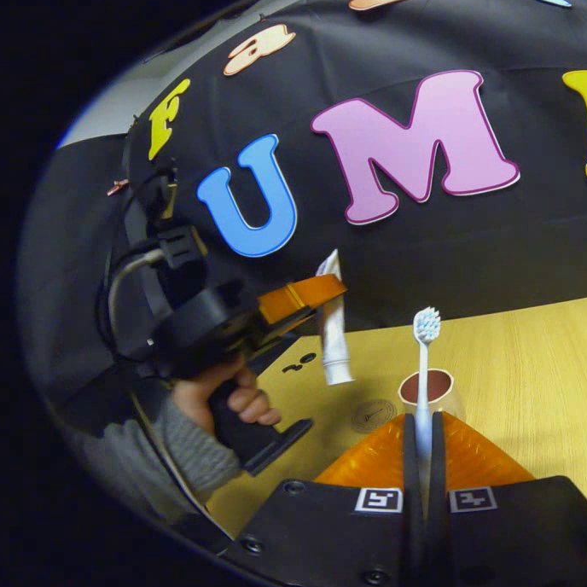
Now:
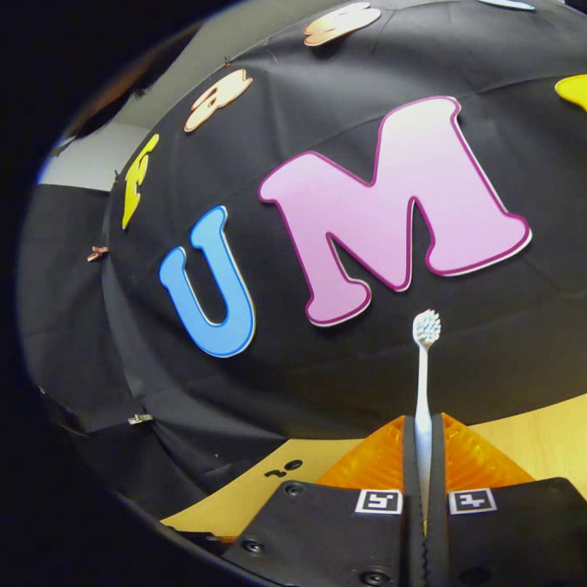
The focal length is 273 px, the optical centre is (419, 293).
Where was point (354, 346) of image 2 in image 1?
[379, 244]
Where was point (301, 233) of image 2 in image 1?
[347, 157]
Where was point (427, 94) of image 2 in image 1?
[457, 66]
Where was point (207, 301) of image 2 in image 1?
[250, 209]
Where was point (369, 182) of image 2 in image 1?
[406, 126]
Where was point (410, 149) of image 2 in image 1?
[440, 105]
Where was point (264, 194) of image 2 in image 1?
[316, 126]
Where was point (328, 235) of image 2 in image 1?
[370, 159]
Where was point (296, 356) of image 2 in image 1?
[329, 252]
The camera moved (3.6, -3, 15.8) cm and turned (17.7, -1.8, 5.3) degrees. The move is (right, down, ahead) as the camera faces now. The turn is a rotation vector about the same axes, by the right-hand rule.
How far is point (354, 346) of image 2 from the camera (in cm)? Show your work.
Match in image 1: (379, 244)
Lens distortion: too large to triangulate
Depth ~ 42.6 cm
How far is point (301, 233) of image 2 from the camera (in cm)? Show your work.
Match in image 1: (347, 157)
Lens distortion: too large to triangulate
Depth ~ 38.7 cm
